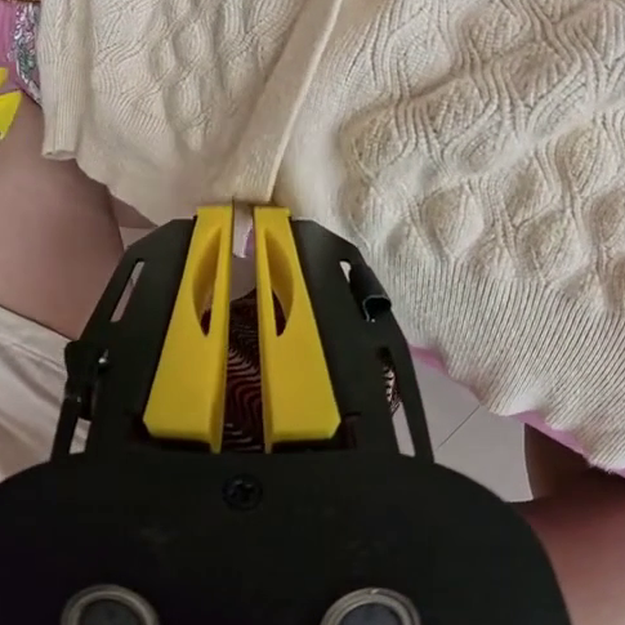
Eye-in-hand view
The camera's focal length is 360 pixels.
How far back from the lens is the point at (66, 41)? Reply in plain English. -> Roughly 6.0 inches.
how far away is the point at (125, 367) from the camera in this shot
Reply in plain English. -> Depth: 2.7 inches.
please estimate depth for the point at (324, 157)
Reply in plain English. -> Estimated at 5.4 inches.
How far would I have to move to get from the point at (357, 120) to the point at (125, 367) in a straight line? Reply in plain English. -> They're about 4.5 inches apart.
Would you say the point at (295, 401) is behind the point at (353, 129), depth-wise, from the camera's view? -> No
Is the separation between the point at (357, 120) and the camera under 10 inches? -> Yes
